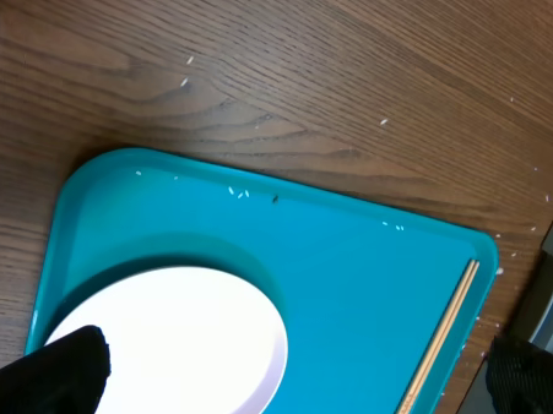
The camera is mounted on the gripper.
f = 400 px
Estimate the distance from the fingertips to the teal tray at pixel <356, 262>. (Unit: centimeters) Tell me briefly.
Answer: My estimate: 27.3 cm.
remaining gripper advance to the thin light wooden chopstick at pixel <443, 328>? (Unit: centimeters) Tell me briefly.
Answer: Still 26.2 cm.
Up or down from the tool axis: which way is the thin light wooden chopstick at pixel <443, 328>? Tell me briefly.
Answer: You'd move down.
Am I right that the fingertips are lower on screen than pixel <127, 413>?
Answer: No.
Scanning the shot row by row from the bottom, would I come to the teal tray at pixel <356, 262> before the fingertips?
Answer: No.
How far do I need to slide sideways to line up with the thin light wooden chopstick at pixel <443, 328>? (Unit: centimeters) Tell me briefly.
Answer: I'd say 15.7 cm to the right.
